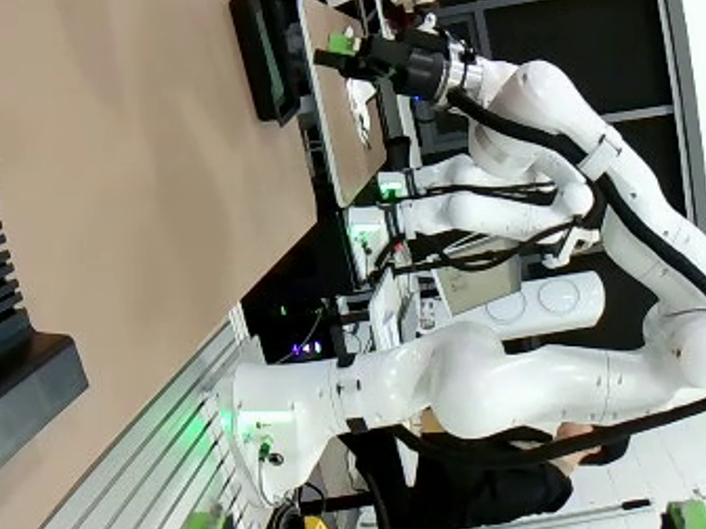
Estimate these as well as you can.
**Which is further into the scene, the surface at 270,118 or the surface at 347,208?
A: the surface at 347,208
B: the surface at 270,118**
A: the surface at 347,208

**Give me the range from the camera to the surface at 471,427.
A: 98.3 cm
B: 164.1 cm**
A: 98.3 cm

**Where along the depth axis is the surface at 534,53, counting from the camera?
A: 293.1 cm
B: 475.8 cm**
B: 475.8 cm

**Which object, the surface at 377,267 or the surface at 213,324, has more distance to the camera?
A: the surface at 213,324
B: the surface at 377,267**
B: the surface at 377,267

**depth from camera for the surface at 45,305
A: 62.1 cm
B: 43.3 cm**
B: 43.3 cm

